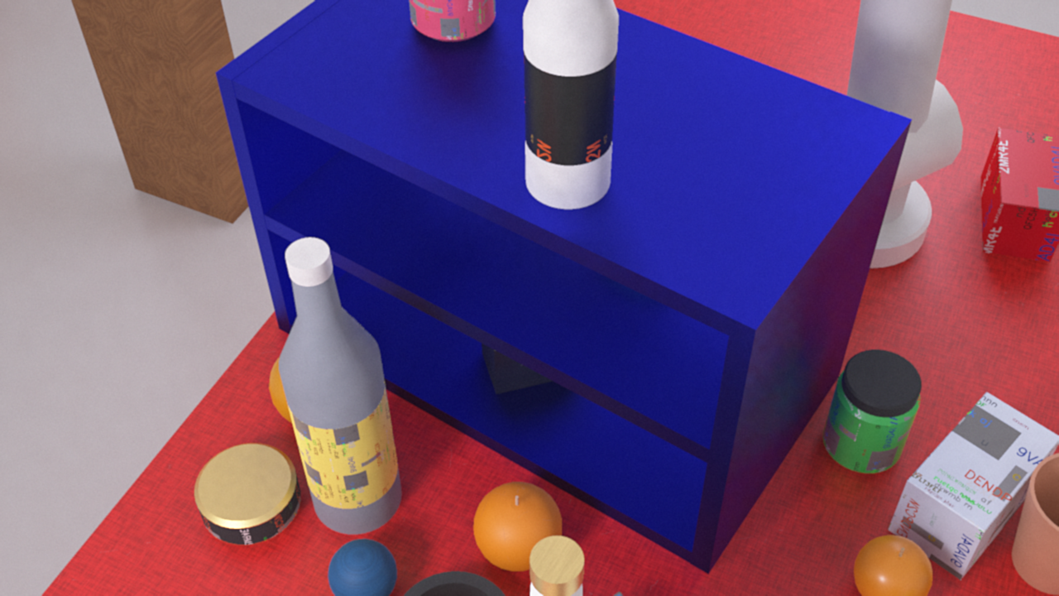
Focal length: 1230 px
viewer distance to the box at x=1021, y=195: 1.204 m
depth reading for the jar at x=872, y=410: 1.008 m
closer one (pixel x=18, y=90, the ball at x=362, y=569): The ball at x=362, y=569
farther item, the bottle at x=337, y=401 vs pixel x=352, y=161: Pixel x=352, y=161
depth at pixel x=48, y=298: 2.110 m
viewer distance to pixel x=892, y=149: 0.901 m
estimated depth of pixel x=628, y=582: 1.003 m
d(the box at x=1021, y=195, the jar at x=872, y=410): 0.341 m
